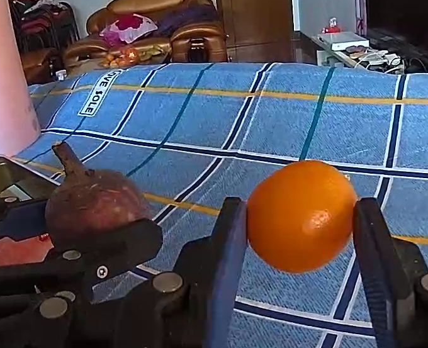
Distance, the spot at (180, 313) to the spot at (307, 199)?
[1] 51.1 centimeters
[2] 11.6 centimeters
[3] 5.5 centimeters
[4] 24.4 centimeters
[3] 5.5 centimeters
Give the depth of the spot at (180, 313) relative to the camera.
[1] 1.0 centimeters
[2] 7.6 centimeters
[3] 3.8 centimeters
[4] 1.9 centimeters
[2] 7.6 centimeters
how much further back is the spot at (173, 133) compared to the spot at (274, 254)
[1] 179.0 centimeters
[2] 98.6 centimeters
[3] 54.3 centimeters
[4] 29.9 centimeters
[4] 29.9 centimeters
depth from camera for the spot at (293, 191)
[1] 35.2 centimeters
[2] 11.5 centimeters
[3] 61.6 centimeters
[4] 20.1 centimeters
[2] 11.5 centimeters
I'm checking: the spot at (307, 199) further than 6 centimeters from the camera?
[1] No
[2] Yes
[2] Yes
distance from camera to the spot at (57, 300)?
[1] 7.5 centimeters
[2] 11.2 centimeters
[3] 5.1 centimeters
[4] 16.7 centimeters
[1] 7.5 centimeters
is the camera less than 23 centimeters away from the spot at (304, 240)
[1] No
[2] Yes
[2] Yes
